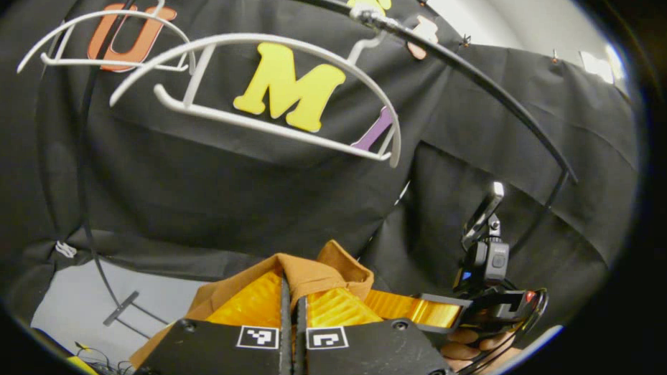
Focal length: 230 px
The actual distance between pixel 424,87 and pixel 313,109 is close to 0.485 m.
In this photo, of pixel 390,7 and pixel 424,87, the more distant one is pixel 424,87.
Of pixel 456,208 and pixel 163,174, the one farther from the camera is pixel 456,208.
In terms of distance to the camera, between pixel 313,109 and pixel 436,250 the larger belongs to pixel 436,250.
